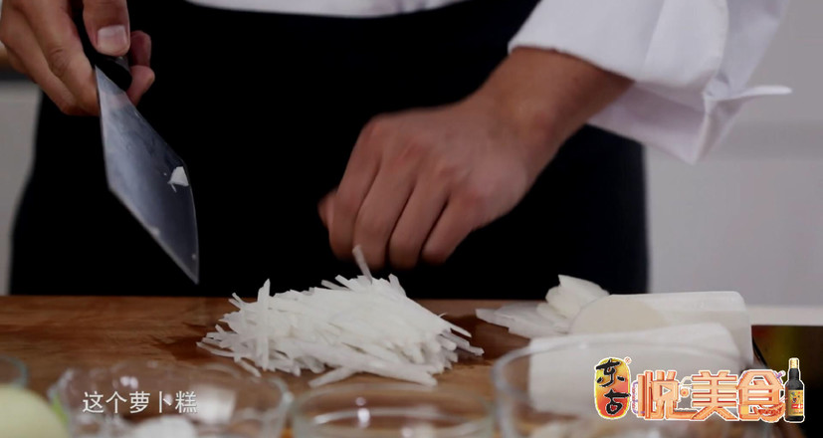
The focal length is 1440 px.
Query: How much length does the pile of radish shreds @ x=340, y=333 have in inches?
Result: 7.7 in.
